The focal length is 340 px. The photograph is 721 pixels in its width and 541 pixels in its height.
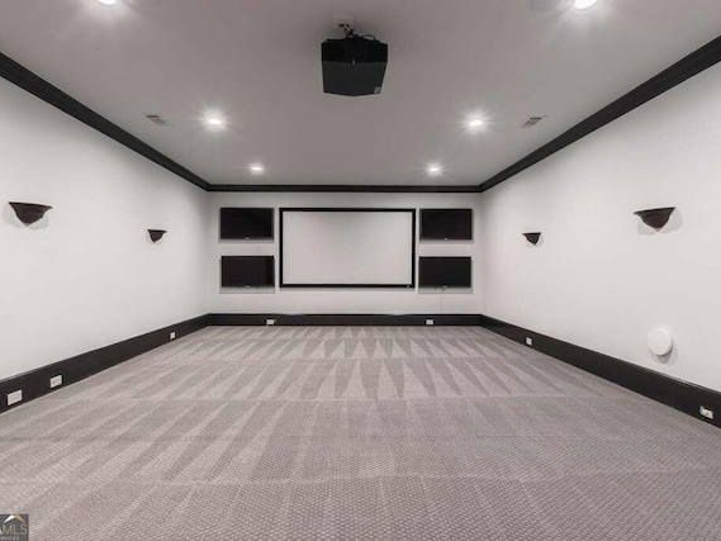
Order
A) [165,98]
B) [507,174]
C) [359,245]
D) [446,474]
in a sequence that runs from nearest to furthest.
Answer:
[446,474] < [165,98] < [507,174] < [359,245]

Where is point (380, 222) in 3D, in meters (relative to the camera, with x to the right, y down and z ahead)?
(0.44, -1.05, 7.51)

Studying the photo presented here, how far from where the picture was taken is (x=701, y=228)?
295cm

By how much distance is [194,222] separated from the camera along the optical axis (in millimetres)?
6728

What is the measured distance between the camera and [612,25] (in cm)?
252

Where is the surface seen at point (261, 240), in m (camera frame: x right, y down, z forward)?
(-2.15, -0.66, 7.39)

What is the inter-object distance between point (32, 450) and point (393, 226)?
6.41 meters

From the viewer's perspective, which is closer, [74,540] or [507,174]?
[74,540]

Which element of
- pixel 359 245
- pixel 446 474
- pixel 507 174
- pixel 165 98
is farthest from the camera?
pixel 359 245

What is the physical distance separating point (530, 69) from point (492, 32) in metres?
0.72

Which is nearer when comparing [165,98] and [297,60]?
[297,60]

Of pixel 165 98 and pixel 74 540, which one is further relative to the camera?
pixel 165 98

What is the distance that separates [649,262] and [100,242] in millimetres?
6093

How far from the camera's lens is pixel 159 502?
1.79 m

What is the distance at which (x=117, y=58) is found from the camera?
2.87m

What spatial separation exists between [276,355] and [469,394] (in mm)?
2750

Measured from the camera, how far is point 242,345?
5550 millimetres

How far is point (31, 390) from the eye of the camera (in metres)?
3.13

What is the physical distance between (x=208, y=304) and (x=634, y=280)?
720cm

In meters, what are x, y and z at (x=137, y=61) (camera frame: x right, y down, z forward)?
(-1.93, -1.80, 2.91)

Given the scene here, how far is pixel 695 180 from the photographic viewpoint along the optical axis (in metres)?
3.02

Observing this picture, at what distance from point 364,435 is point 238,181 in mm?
6086

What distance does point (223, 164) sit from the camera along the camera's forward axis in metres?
5.90
